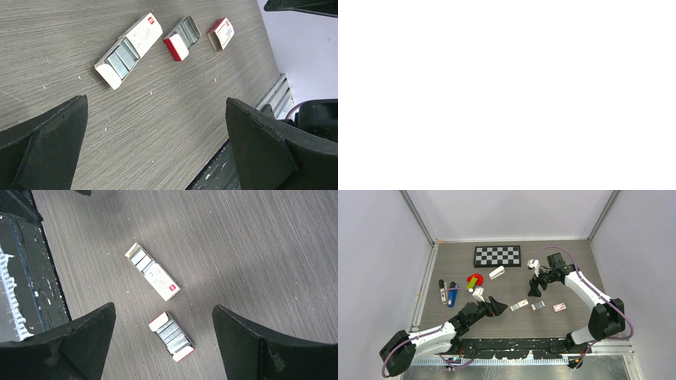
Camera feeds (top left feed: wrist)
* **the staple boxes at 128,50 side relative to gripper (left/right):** left
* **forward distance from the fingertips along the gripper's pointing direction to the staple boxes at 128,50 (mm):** 108
